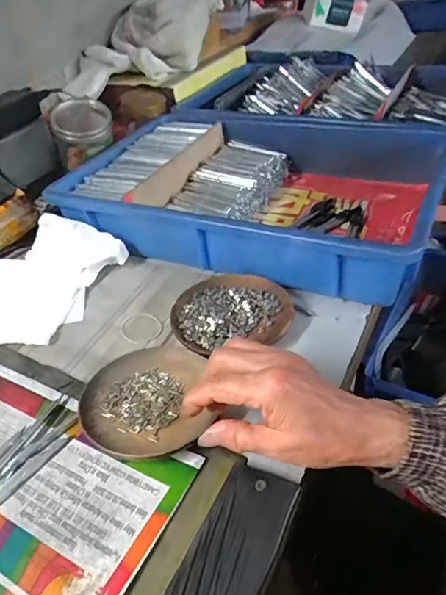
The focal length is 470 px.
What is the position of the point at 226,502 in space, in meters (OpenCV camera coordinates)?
(0.002, 0.138, 0.310)

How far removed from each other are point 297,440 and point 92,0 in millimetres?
910

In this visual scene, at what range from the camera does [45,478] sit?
345mm

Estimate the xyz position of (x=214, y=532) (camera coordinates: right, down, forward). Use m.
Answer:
(-0.005, 0.151, 0.295)

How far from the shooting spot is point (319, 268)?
452mm

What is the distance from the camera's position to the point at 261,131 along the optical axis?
2.257 feet

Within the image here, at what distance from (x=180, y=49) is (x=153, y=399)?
0.735 metres

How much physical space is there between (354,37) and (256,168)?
843 mm

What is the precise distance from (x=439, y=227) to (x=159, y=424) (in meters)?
1.479

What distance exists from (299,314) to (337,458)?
0.605ft

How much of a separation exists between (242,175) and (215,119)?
0.536 ft

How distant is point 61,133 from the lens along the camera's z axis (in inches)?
25.49

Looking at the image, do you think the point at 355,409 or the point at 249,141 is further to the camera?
the point at 249,141

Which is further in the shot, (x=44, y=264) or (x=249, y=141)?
(x=249, y=141)

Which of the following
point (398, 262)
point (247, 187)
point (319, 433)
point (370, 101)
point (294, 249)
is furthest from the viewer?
point (370, 101)

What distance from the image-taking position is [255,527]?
293 millimetres

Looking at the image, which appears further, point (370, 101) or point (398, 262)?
point (370, 101)

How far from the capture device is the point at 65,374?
429 millimetres

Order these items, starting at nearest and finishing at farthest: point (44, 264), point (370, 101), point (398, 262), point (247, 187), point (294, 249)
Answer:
point (398, 262) < point (294, 249) < point (44, 264) < point (247, 187) < point (370, 101)

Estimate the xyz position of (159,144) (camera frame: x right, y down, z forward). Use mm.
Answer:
(-91, -218, 669)

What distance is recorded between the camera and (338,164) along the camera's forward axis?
2.274 feet

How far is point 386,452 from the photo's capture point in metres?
0.295

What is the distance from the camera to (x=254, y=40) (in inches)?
48.23
